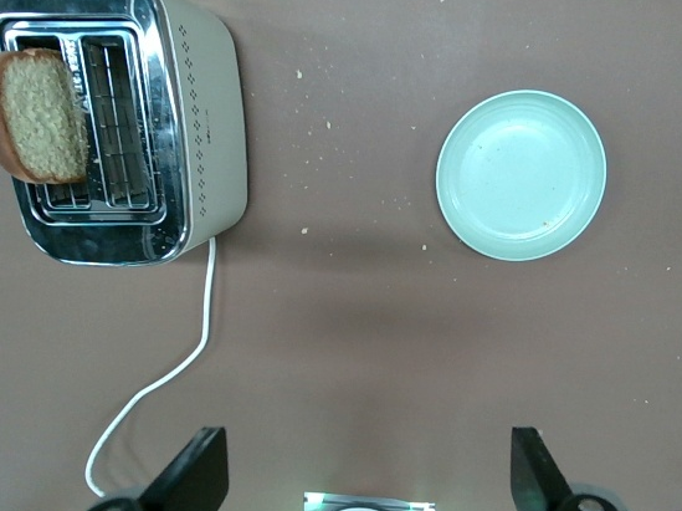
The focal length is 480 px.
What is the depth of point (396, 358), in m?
0.65
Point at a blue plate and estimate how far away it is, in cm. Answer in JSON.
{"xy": [523, 165], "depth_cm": 57.1}
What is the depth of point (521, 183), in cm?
57.7
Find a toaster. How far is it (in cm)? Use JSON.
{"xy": [150, 57], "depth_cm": 38.3}
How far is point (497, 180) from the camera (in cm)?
57.6
